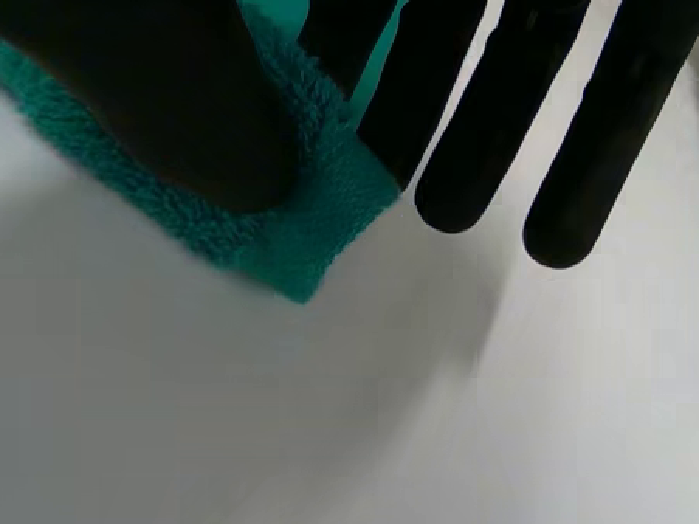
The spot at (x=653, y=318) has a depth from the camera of 21.6cm.
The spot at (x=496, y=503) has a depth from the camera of 13.8cm.
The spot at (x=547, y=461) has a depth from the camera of 15.3cm.
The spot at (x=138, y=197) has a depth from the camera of 12.7cm.
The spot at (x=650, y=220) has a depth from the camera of 26.1cm.
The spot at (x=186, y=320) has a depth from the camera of 12.1cm.
